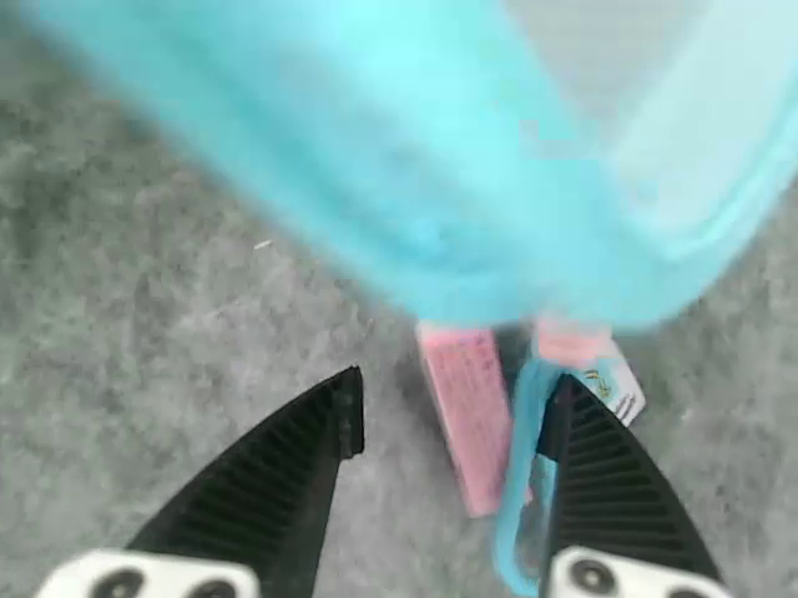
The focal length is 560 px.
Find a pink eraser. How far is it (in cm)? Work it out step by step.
Pixel: (461, 358)
Edges: (442, 423), (507, 407)
Size in pixels = √((507 - 442)² + (423 - 407)²) = 67 px
Real size ≈ 1.6 cm
Distance from the camera = focal length × real size / size in pixels = 560 × 1.6 / 67 = 13.4 cm
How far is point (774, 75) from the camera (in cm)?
13.1
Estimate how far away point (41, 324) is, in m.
0.14
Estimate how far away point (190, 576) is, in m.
0.07
